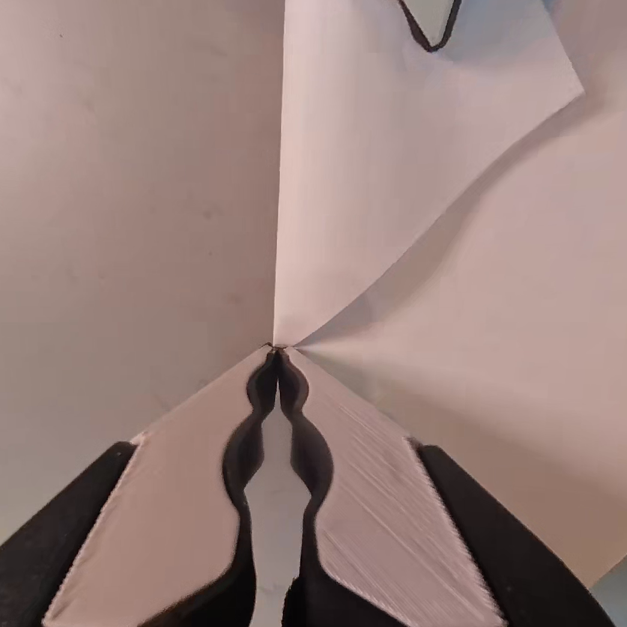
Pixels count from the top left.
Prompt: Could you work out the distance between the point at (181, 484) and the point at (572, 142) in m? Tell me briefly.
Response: Straight line: 0.127 m.

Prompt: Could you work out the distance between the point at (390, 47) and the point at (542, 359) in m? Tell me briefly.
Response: Straight line: 0.094 m.

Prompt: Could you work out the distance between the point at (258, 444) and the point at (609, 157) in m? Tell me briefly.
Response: Straight line: 0.115 m.

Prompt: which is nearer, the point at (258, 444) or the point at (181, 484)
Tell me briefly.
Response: Closer: the point at (181, 484)

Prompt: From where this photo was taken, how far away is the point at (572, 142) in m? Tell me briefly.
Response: Close to 0.138 m.

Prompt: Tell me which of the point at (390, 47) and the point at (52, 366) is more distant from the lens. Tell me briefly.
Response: the point at (52, 366)

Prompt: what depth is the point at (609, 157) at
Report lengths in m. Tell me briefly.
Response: Approximately 0.138 m.

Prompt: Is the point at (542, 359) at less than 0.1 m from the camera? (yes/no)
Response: no

